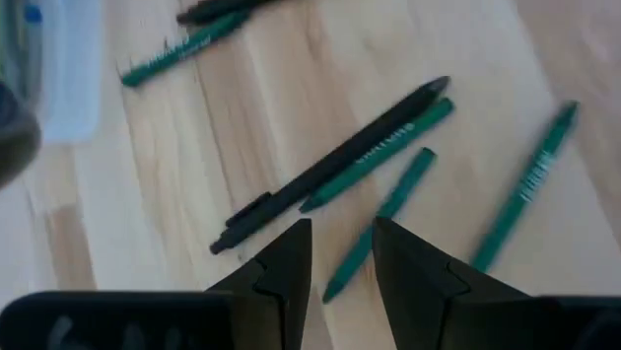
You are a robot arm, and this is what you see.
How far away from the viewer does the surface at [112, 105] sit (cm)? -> Roughly 19.9 cm.
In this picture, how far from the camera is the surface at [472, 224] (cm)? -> Roughly 14.4 cm.
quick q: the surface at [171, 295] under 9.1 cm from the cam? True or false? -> True.
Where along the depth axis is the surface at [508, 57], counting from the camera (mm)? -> Roughly 148 mm.
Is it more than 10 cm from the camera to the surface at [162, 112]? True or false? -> True.
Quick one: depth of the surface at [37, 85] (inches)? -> Roughly 8.2 in.
